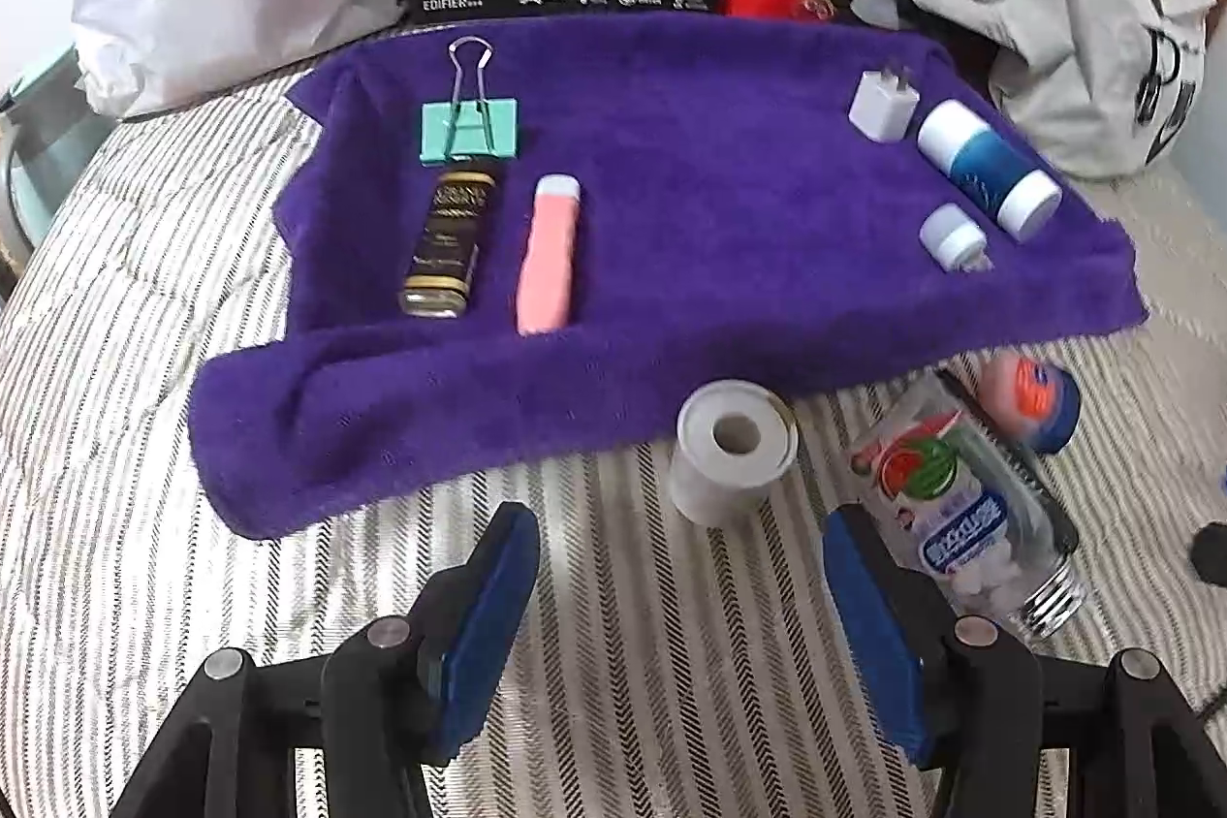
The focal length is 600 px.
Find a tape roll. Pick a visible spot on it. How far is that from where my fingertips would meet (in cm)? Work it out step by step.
Where the fingertips would meet: at (681, 517), depth ≈ 13.1 cm
Tape roll: at (737, 435), depth ≈ 15.0 cm
Ahead = object depth - fingertip depth = 15.0 - 13.1 = 1.9 cm
Right of the fingertips ≈ 1.4 cm
Down from the fingertips ≈ -1.6 cm
Total distance = sqrt(ahead^2 + right^2 + down^2) = sqrt(1.9^2 + 1.4^2 + (-1.6)^2) = 2.9 cm
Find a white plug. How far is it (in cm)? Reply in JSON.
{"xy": [882, 103], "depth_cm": 27.4}
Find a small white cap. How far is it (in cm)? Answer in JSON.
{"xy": [1032, 199], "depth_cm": 23.3}
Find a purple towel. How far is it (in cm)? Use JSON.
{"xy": [747, 238], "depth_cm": 22.3}
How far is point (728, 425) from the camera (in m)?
0.149
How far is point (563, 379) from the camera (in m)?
0.147
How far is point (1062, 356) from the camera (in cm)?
22.0
